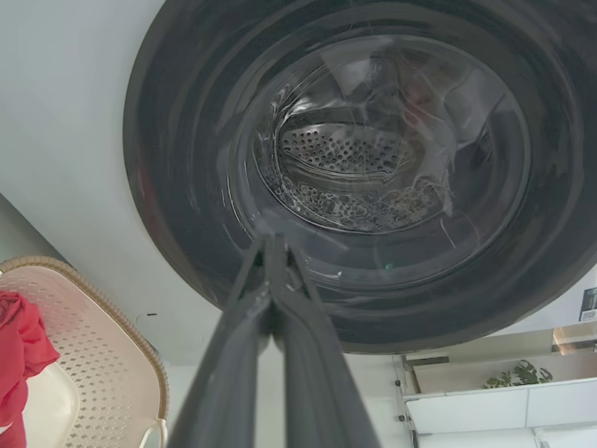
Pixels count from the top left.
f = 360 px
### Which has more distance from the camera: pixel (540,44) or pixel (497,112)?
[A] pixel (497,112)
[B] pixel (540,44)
A

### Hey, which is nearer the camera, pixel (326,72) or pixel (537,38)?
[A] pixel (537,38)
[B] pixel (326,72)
A

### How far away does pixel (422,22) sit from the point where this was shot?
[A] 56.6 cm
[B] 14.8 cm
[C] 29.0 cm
C

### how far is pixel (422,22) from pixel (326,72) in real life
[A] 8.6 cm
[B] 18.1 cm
A

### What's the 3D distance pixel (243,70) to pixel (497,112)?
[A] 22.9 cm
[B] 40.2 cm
A

